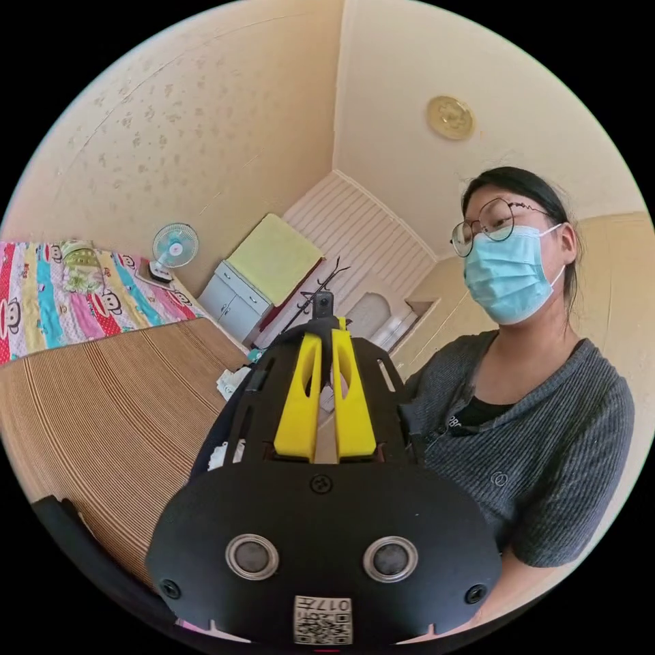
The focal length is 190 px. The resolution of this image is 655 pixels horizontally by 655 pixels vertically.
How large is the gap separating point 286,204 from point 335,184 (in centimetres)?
77.9

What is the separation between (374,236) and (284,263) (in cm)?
126.8

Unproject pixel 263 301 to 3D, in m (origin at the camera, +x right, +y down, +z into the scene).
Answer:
(-0.732, -0.361, 2.036)

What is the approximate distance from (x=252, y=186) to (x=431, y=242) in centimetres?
237.6

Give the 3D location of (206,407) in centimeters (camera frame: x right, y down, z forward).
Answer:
(-54.9, 32.8, 71.1)

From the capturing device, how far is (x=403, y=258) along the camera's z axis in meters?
2.46

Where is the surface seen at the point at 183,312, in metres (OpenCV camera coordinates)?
(-0.967, -0.143, 1.048)

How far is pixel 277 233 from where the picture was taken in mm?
2036

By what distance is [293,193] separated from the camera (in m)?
2.00

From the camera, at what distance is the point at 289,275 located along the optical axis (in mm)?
2124

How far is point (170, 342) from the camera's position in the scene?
0.79m

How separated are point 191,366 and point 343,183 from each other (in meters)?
2.83

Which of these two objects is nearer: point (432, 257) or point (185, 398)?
point (185, 398)

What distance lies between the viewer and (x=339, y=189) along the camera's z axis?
2.23 meters

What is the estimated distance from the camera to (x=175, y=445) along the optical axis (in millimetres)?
457

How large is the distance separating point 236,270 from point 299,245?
0.80 m

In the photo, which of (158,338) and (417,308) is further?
(417,308)

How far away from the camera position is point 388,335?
2668 millimetres

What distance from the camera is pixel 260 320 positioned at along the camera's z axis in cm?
214.6

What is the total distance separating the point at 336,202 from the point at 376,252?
887 millimetres
